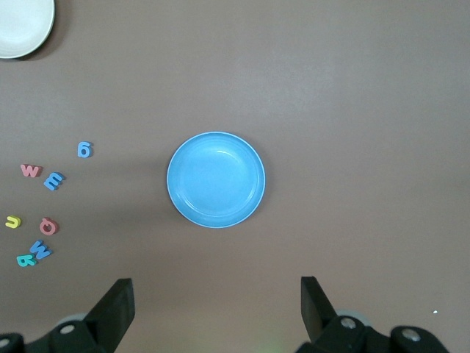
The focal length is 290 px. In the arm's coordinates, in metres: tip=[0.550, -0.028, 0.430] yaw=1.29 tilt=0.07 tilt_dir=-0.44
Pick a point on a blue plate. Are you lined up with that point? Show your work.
Blue plate: pixel (216, 179)
Where the gripper would land: (231, 168)
Error right in the image ~ -0.033 m
Error up in the image ~ -0.024 m
Image right, in the arm's axes = (cos(yaw), sin(yaw)) = (cos(1.29), sin(1.29)) = (0.277, 0.961)
Image up, in the arm's axes = (-sin(yaw), cos(yaw)) = (-0.961, 0.277)
Move = error right * image right + error up * image up = -0.033 * (0.277, 0.961) + (-0.024) * (-0.961, 0.277) = (0.014, -0.038) m
New position = tip + move = (0.550, -0.028) + (0.014, -0.038) = (0.564, -0.066) m
Distance to move = sqrt(0.014**2 + (-0.038)**2) = 0.040 m
Lined up (within 0.02 m)? 0.040 >= 0.02, so no
